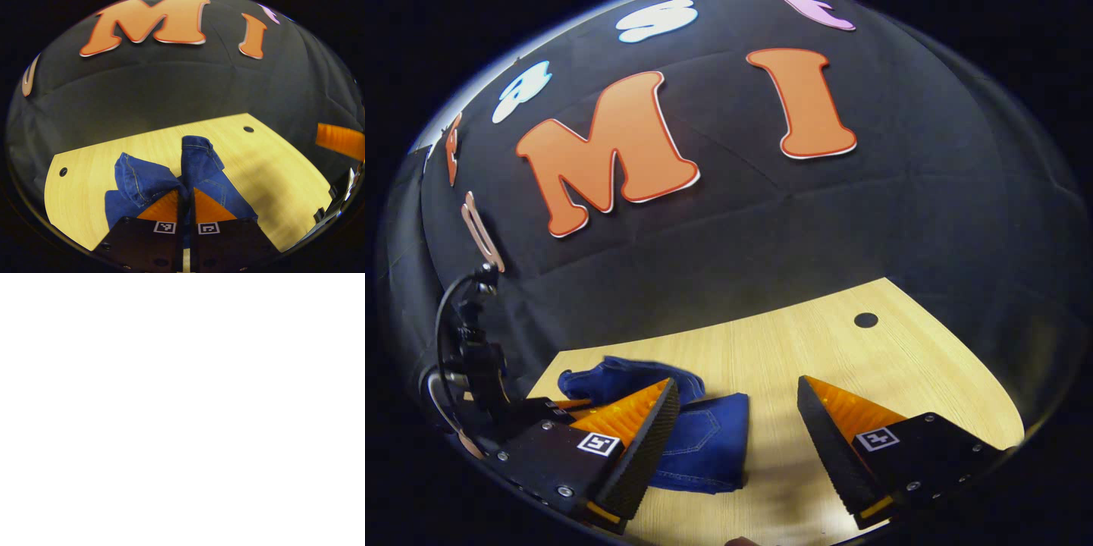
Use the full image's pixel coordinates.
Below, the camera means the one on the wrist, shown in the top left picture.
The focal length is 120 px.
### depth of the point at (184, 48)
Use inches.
I'd estimate 10.8 inches.

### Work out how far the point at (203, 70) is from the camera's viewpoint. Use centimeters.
It's 35.9 centimeters away.

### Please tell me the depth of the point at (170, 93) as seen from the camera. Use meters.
Its depth is about 0.388 meters.

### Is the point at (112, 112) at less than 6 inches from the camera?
No.

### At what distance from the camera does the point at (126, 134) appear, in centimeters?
45.6 centimeters, roughly.

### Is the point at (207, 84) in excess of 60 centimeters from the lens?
No.

